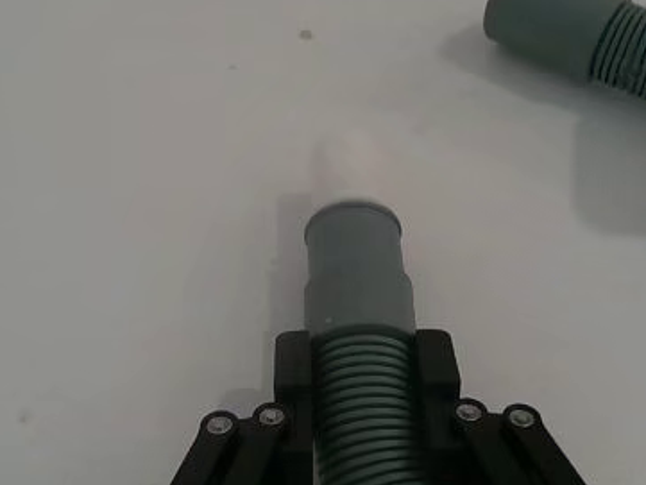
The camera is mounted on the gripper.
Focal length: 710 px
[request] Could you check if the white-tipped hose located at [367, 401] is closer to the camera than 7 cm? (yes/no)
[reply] no
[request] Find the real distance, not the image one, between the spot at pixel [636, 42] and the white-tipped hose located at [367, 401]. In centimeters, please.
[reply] Roughly 14.9 cm in a straight line.
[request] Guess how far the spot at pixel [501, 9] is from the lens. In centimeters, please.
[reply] Looks like 23.5 cm.
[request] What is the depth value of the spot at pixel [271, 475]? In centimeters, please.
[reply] Its depth is about 12.3 cm.
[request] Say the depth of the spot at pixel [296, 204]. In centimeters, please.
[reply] Its depth is about 21.9 cm.
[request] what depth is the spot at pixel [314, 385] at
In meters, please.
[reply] Roughly 0.141 m from the viewpoint.
